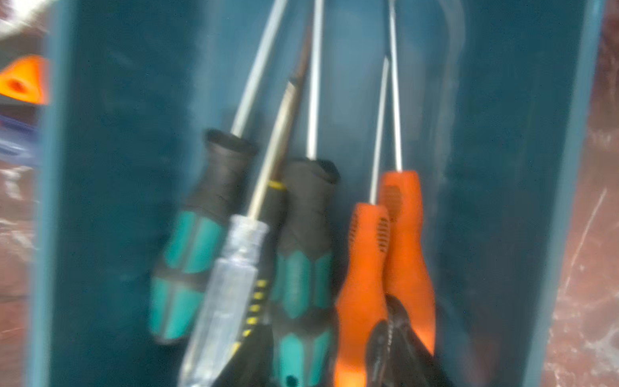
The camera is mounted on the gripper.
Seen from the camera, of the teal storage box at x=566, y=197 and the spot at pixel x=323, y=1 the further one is the spot at pixel x=323, y=1.
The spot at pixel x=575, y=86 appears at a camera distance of 76 mm.
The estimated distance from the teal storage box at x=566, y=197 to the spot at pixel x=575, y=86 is 32 mm.
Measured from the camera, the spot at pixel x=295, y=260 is 124 mm away.
